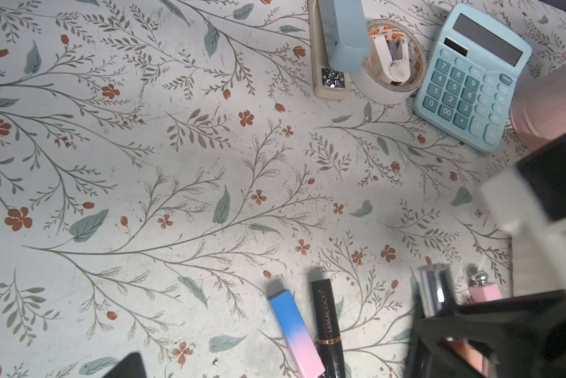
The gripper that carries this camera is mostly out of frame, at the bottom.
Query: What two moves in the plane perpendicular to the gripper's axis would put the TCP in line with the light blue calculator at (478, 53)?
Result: Move 24.5cm right and 8.3cm up.
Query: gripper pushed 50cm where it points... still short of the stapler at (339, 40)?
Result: no
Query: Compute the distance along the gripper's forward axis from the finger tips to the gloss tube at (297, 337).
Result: 10.2cm in the pointing direction.
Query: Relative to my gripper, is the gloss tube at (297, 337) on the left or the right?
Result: Easy: right.
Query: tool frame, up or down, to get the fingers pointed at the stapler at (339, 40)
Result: In the gripper frame, the vertical direction toward the stapler at (339, 40) is up.
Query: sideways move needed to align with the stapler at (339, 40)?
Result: Close to 5.2cm right.
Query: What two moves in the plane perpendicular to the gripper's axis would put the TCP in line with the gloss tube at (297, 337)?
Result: It's 1.1cm right and 11.1cm down in the gripper's frame.
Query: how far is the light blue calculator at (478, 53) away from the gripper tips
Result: Around 42.5cm to the light blue calculator at (478, 53).
